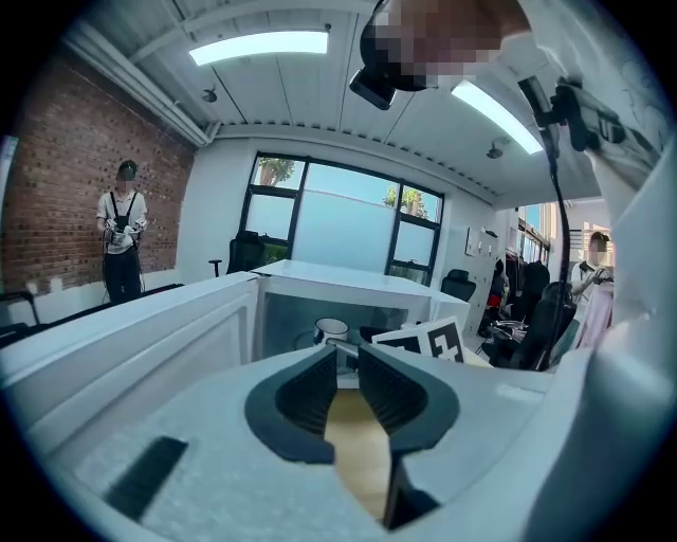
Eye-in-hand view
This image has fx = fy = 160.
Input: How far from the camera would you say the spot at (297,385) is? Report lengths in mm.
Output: Maybe 67 mm.
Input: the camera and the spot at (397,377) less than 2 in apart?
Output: No
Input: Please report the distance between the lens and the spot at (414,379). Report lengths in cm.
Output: The depth is 6.0 cm.
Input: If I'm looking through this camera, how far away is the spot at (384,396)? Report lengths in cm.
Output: About 7.9 cm from the camera.
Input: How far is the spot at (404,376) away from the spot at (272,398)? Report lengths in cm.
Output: They're about 5.9 cm apart.
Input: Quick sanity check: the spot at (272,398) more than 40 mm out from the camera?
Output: Yes
